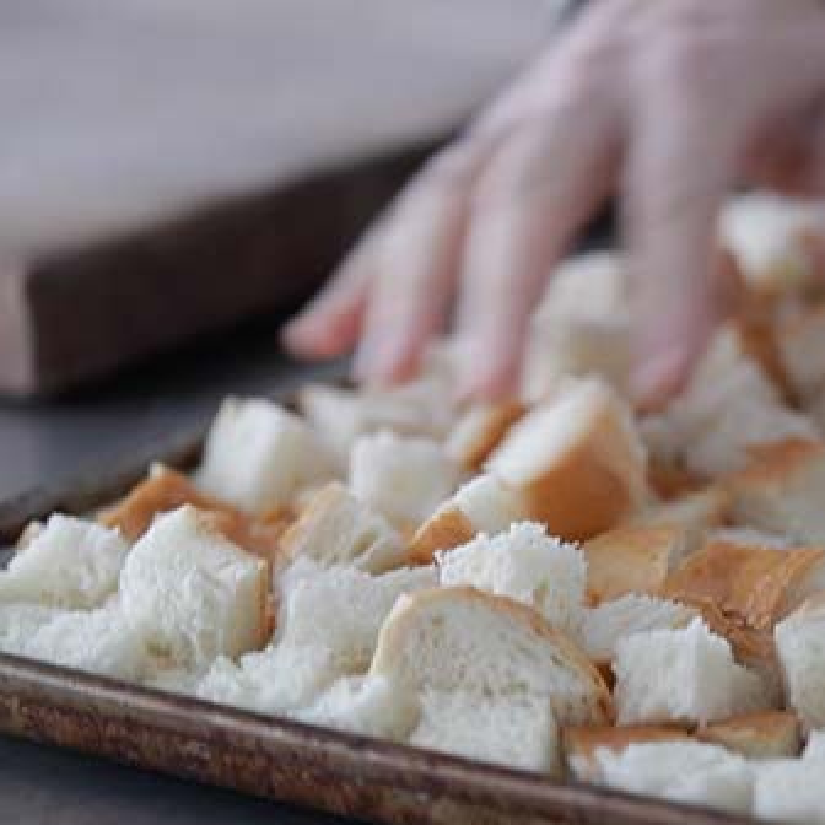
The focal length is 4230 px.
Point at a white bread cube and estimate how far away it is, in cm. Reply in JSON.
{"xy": [487, 654], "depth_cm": 69.1}
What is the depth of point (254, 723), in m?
0.67
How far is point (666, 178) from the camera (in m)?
0.91
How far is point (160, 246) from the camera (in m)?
0.98
